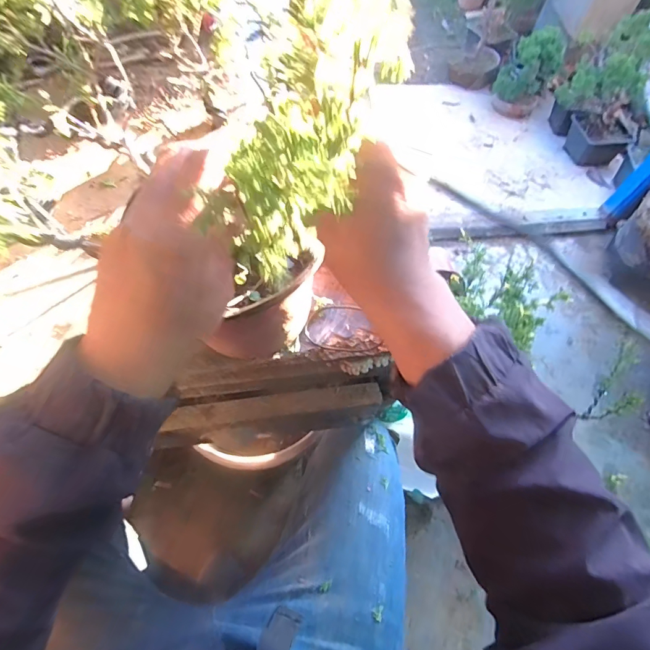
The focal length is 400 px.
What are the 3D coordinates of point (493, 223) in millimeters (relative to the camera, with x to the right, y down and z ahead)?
(502, -300, 1203)

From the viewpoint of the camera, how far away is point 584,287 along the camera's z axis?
1.147 meters

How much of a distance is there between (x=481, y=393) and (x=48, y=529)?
23.7cm

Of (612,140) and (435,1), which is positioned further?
(435,1)

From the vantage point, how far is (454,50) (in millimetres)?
1725

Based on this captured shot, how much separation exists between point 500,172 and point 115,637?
4.930 ft

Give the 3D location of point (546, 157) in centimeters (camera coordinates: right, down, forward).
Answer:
(77.0, -58.1, 140.7)

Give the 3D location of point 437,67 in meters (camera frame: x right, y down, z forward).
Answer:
(0.466, -1.063, 1.671)

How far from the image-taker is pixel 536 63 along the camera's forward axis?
4.582 feet

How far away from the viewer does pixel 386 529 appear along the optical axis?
0.514 meters

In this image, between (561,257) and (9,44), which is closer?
(9,44)

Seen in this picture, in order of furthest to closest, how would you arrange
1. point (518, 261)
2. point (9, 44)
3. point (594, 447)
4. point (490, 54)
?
point (490, 54)
point (518, 261)
point (594, 447)
point (9, 44)

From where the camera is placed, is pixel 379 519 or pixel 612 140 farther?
pixel 612 140

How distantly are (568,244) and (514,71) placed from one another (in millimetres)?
716

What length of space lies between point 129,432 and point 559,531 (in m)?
0.231

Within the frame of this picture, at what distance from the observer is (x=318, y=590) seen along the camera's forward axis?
1.545ft

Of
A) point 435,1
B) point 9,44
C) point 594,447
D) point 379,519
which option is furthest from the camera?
point 435,1

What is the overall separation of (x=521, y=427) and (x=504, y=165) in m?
1.416

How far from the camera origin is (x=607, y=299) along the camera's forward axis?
112.0cm

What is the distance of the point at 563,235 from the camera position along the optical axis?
3.990ft

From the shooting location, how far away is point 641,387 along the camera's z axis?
1.018 metres

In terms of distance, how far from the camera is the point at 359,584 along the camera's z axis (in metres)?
0.473

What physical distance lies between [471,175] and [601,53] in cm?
59.7
